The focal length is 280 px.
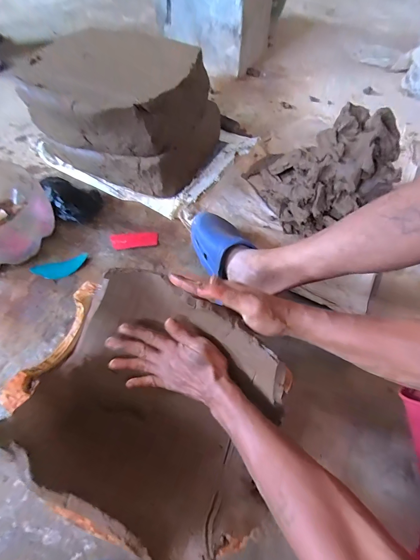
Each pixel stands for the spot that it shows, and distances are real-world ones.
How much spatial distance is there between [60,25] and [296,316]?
178.8 centimetres

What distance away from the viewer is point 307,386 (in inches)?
19.69

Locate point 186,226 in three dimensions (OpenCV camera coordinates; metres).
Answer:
(-0.058, -0.131, 0.688)

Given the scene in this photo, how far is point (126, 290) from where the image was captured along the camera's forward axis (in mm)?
404

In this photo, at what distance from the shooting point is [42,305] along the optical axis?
0.58m

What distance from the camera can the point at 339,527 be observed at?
0.25 m

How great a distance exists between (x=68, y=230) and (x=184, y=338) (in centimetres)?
46.5

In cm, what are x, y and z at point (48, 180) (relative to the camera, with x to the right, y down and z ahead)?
(-38.8, -23.9, 67.6)

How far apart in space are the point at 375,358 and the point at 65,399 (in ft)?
1.32

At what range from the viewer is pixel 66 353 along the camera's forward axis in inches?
16.98

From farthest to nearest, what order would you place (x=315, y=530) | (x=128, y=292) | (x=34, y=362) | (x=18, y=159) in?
(x=18, y=159)
(x=34, y=362)
(x=128, y=292)
(x=315, y=530)

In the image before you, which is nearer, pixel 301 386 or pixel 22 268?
pixel 301 386

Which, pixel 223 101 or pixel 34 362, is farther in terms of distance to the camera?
pixel 223 101

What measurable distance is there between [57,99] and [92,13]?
4.262 feet

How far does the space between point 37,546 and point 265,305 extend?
1.490 feet

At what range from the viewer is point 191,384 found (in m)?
0.41

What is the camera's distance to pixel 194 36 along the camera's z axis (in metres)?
1.07

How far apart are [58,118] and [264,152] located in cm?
56.9

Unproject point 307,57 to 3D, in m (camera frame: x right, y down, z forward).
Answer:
(0.448, -1.022, 1.293)

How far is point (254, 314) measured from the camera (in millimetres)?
336

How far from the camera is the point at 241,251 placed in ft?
1.76

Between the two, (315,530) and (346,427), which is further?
(346,427)

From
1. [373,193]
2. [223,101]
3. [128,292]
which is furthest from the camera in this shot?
[223,101]
